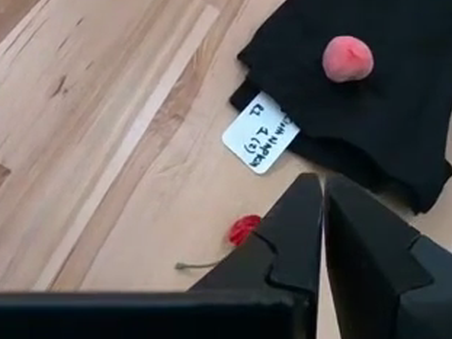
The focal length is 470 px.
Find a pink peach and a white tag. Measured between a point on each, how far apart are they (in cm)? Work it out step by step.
Pink peach: at (348, 58), depth: about 31.7 cm
White tag: at (260, 131), depth: about 29.9 cm
Gap in the image plane: about 7.5 cm
Depth gap = 31.7 - 29.9 = 1.8 cm
Distance = sqrt(gap in the image plane^2 + depth gap^2) = sqrt(7.5^2 + 1.8^2) = 7.7 cm
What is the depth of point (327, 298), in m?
0.286
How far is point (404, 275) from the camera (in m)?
0.062
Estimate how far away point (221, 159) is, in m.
0.285
